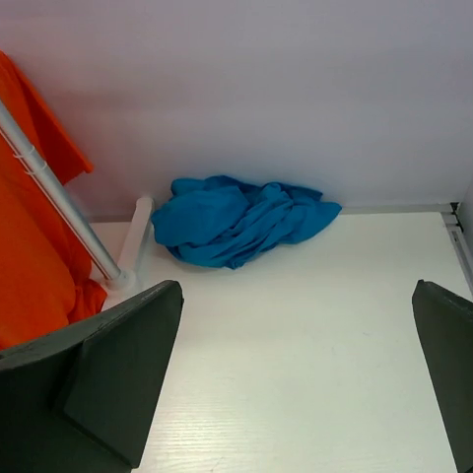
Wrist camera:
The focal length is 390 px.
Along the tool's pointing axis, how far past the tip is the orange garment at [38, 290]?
16.0 centimeters
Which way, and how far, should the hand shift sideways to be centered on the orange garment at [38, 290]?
left 29.8 centimeters
